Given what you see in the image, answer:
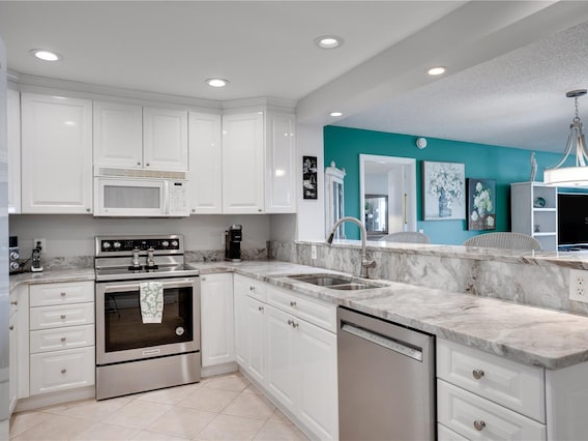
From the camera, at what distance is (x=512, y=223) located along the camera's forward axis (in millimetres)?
6366

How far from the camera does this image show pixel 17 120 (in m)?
2.94

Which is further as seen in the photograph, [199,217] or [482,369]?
[199,217]

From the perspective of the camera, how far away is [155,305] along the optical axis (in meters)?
3.02

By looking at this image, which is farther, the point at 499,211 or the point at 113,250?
the point at 499,211

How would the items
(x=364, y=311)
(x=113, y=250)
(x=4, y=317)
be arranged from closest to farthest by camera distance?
(x=4, y=317), (x=364, y=311), (x=113, y=250)

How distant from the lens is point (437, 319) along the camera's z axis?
5.04 ft

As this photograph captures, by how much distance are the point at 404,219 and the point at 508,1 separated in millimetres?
3739

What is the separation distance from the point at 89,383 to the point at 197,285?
994 millimetres

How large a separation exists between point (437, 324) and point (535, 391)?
1.22 feet

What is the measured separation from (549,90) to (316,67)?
2219mm

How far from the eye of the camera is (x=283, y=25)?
227cm

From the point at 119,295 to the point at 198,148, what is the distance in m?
1.39

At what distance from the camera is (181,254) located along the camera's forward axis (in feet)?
12.3

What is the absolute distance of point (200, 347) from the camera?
3231 mm

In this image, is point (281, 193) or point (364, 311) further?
point (281, 193)

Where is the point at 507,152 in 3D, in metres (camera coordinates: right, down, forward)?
(3.30, -1.05, 6.41)

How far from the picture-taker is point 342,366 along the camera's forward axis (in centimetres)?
194

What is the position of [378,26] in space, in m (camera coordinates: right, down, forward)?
(0.47, -1.07, 2.28)

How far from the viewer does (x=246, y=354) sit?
313 cm

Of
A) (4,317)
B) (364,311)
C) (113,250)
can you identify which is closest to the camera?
(4,317)

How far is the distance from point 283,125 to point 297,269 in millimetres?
1307

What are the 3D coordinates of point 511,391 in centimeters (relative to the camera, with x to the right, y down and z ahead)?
(64, 50, 121)
